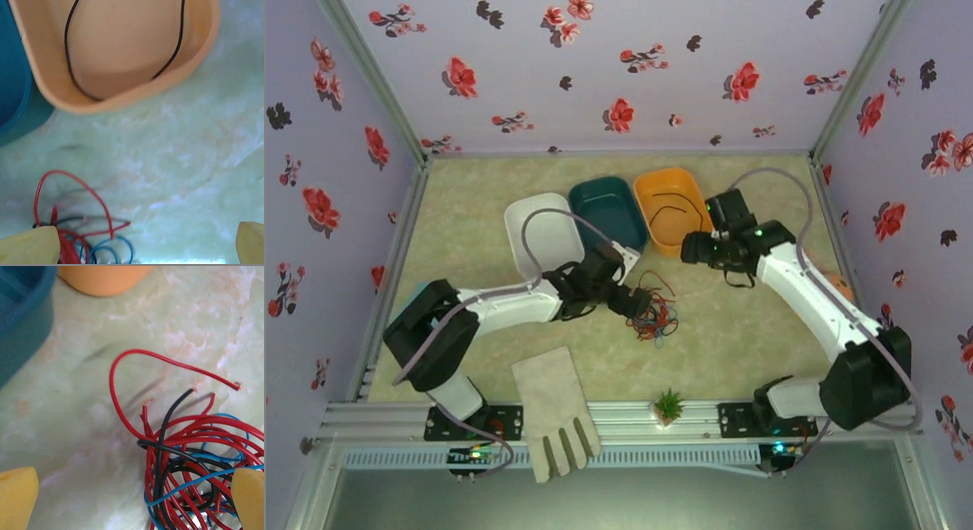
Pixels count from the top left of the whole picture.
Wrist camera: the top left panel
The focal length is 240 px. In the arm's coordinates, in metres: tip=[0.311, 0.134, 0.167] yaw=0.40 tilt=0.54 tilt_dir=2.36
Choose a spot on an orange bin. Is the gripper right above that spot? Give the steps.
Orange bin: at (130, 98)
Where the gripper would land: (180, 187)
Gap right in the image ≈ -0.032 m
Gap up in the image ≈ 0.079 m
Image right, in the arm's axes = (cos(yaw), sin(yaw)) = (cos(0.40), sin(0.40)) = (0.921, 0.389)
Image up, in the arm's axes = (-sin(yaw), cos(yaw)) = (-0.389, 0.921)
Move = gap right × image right + gap up × image up = -0.032 × (0.921, 0.389) + 0.079 × (-0.389, 0.921) = (-0.060, 0.060) m
New position = tip + move = (0.311, 0.134) + (-0.060, 0.060) = (0.251, 0.194) m
Length of the move = √((-0.060)² + 0.060²) = 0.085 m
Lined up (within 0.02 m)? 0.085 ≥ 0.02, so no
